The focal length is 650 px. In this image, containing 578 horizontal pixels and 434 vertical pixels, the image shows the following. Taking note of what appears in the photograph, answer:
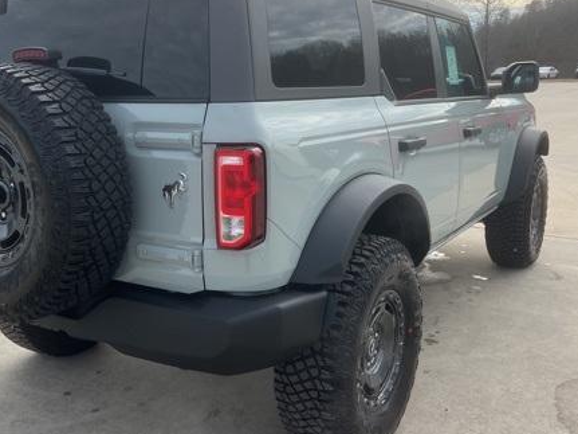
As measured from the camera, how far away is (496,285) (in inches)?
194

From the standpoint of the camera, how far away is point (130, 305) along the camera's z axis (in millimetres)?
2301

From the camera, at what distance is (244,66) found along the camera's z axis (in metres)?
2.19

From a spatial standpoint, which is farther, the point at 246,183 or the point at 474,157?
the point at 474,157

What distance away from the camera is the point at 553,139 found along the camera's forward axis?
45.9ft

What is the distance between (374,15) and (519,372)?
1963mm

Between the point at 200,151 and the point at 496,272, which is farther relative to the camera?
the point at 496,272

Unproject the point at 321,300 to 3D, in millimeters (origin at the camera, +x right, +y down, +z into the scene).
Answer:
(112, 294, 2359)

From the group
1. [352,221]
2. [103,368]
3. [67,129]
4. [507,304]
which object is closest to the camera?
[67,129]

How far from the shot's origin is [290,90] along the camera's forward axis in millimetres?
2376

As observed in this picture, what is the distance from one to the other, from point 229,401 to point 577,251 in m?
3.79

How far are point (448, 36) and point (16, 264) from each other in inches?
116

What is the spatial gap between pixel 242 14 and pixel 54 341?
2154 millimetres

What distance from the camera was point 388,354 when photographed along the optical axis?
289 cm

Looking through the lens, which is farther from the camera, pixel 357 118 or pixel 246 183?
pixel 357 118

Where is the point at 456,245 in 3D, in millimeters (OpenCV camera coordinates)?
(1505, 249, 6080)

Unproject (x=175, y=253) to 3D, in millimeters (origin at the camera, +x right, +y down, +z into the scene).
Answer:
(-396, 126, 2251)

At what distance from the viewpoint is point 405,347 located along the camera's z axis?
2924mm

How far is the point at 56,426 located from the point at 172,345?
1103mm

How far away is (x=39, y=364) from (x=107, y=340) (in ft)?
4.66

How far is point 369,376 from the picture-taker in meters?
2.76

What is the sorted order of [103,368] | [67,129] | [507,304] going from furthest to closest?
[507,304]
[103,368]
[67,129]

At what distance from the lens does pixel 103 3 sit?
2478 millimetres
